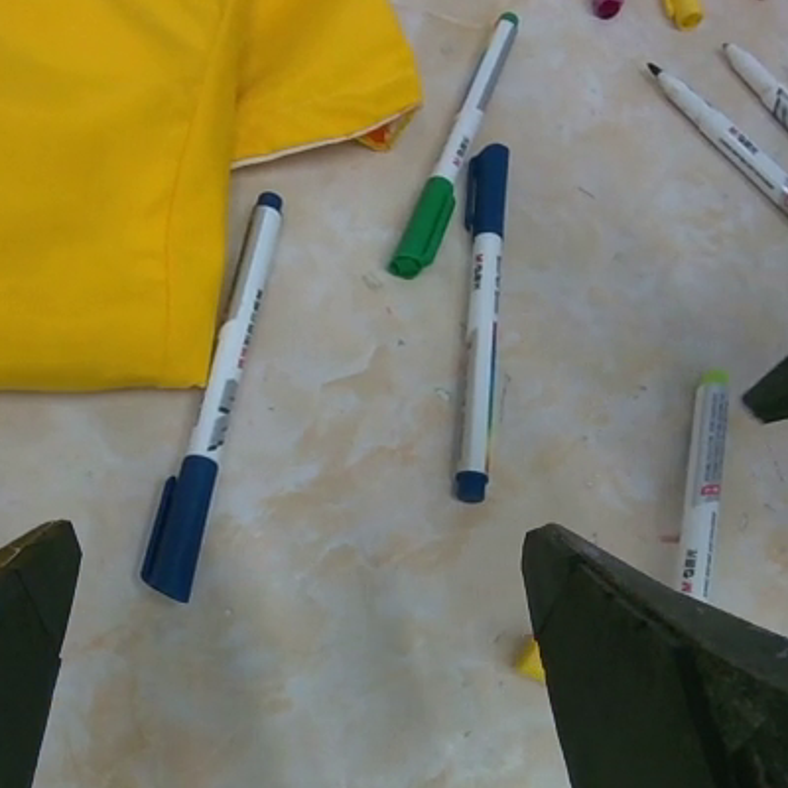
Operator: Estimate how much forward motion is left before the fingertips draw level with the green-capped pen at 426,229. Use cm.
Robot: 15.1cm.
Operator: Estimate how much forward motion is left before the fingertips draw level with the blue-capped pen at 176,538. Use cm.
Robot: 3.7cm.
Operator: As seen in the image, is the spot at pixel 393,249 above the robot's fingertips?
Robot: Yep.
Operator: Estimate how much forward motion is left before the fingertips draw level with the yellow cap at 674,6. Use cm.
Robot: 30.0cm.
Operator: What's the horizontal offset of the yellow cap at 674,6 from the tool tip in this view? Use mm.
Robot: 169mm right.
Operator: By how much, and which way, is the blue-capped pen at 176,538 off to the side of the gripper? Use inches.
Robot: 1.4in left.
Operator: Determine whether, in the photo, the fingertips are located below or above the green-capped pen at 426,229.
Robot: Below.
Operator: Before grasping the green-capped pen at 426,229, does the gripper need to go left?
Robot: Nope.
